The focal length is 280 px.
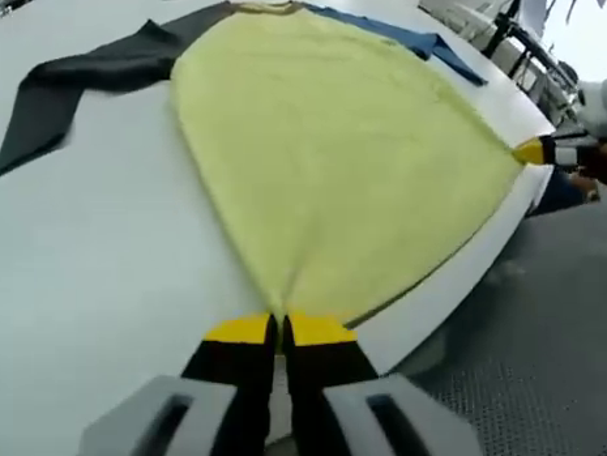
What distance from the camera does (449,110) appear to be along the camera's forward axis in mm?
287

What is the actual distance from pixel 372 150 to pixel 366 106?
6.1 cm

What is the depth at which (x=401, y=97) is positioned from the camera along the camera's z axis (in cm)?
26.9

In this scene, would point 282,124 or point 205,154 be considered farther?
point 282,124

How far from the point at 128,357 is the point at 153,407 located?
87mm

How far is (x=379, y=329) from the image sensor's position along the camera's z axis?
152 mm

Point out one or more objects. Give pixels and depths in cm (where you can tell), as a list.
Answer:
- yellow sweater [342,153]: 20.5 cm
- white tabletop [42,271]

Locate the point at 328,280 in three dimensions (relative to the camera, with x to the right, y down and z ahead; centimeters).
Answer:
(1.4, 3.0, 15.6)

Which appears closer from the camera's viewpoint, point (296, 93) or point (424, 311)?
point (424, 311)

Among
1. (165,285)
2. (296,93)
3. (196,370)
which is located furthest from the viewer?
(296,93)

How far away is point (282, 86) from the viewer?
228 mm

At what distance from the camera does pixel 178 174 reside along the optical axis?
0.551ft

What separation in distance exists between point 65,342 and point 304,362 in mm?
136

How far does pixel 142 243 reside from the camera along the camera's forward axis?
0.142 m

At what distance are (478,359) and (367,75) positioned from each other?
0.300 meters

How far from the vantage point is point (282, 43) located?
27.0 centimetres

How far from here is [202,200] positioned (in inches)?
6.43

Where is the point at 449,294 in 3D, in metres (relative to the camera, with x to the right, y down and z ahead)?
(0.104, 0.049, 0.173)
